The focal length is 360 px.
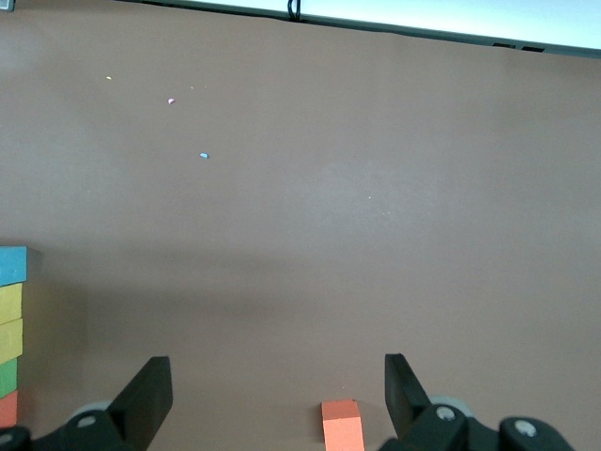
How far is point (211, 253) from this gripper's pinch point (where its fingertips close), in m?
0.47

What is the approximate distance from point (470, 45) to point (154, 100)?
21.39 inches

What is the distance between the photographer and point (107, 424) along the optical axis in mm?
101

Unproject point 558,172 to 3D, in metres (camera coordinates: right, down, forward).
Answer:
(0.437, -0.093, 0.616)

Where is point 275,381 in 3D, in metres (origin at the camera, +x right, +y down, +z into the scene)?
(-0.046, 0.265, 0.623)

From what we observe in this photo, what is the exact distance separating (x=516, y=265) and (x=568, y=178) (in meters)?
0.17

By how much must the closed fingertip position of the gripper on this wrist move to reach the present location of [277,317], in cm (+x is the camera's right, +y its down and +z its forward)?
(-3.2, 9.4, 45.6)

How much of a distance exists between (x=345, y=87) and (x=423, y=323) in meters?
0.42

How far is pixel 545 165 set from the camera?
2.020 feet

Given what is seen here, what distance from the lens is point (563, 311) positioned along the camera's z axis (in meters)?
0.62

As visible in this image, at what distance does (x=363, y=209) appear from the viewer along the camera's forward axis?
24.27 inches

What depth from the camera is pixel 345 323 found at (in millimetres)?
621

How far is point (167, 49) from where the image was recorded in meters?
0.61

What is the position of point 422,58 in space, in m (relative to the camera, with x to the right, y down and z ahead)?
(0.202, -0.285, 0.611)

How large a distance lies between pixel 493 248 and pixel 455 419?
0.59 meters

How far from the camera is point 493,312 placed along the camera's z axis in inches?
24.44

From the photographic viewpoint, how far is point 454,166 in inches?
24.23

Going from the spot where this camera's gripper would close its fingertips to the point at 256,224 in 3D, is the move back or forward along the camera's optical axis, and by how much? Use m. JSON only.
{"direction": "forward", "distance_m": 0.452}

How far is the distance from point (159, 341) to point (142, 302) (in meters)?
0.07

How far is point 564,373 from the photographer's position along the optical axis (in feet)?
2.04

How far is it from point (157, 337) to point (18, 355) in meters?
0.24

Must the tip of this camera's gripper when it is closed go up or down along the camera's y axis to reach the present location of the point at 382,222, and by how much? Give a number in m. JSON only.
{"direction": "up", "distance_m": 0.068}
